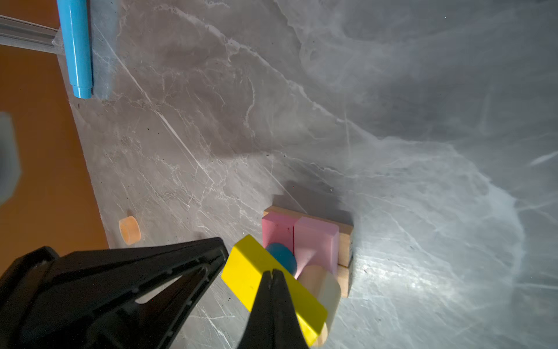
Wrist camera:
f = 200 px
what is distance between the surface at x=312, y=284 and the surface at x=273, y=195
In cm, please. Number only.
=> 8.2
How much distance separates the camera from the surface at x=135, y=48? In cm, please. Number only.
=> 27.1
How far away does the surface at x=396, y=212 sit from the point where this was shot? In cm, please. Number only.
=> 13.2
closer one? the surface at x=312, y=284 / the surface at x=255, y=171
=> surface at x=312, y=284
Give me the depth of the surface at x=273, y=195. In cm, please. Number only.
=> 18.7
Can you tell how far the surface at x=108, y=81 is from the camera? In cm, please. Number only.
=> 34.0
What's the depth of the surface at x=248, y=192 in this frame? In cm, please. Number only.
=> 20.3
